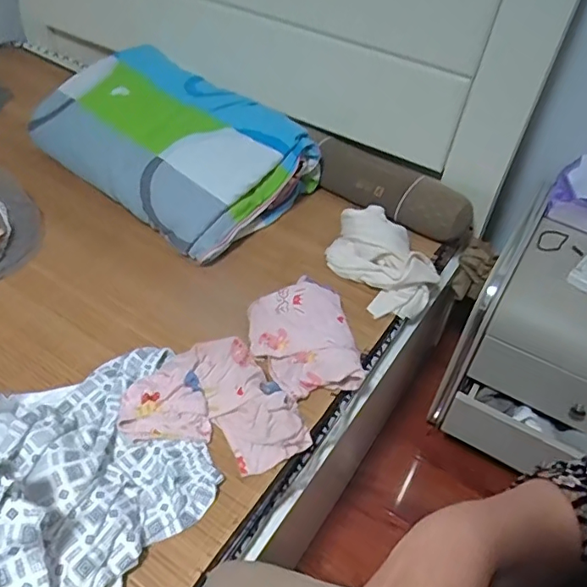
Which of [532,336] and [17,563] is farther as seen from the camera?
[532,336]

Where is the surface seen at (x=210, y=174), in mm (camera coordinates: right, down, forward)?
(-168, -240, 1093)

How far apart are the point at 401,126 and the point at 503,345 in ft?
1.772

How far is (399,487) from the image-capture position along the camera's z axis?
1174 mm

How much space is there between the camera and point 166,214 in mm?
1019

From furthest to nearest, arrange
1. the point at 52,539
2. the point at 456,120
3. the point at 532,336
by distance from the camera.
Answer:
the point at 456,120, the point at 532,336, the point at 52,539

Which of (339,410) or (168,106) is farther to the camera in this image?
(168,106)

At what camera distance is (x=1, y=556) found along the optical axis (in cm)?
54.9

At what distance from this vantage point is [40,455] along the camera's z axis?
0.674m

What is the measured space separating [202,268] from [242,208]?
0.476 ft

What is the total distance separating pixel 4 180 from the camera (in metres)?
1.001

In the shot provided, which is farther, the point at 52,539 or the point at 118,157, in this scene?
the point at 118,157

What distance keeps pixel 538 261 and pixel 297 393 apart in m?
0.543

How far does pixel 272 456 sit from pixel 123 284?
1.331 ft

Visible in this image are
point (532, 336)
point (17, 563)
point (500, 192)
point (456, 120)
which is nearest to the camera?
point (17, 563)

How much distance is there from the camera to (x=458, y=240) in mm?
1112

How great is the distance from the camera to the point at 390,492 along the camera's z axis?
1163 mm

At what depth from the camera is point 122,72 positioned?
1171 mm

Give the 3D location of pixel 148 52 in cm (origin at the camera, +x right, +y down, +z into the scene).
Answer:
(-32.7, -54.5, 121.6)

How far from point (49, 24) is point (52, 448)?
1.293m

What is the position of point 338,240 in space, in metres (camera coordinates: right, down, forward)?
(0.087, -0.103, 1.042)

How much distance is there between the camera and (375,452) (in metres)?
1.215

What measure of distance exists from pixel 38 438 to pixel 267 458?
0.299 metres
